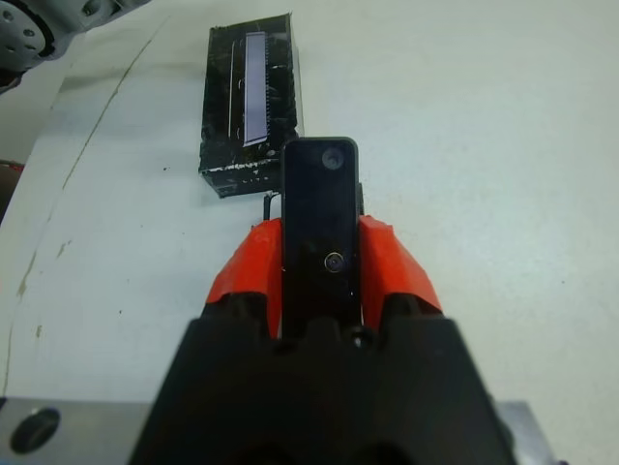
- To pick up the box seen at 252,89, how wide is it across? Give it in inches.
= 2.1
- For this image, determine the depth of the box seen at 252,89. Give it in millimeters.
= 157
